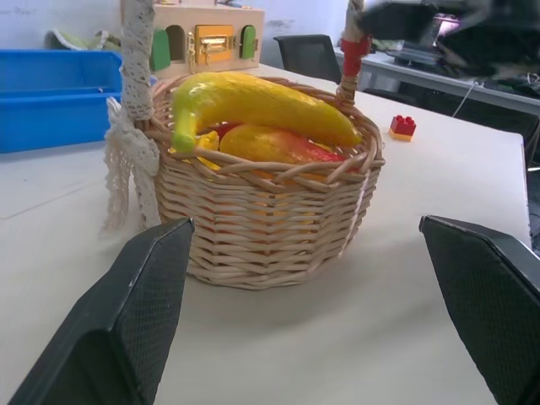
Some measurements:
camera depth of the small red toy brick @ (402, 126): 554 mm
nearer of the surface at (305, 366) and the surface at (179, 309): the surface at (179, 309)
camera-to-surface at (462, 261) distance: 80 mm
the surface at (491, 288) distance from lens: 69 mm
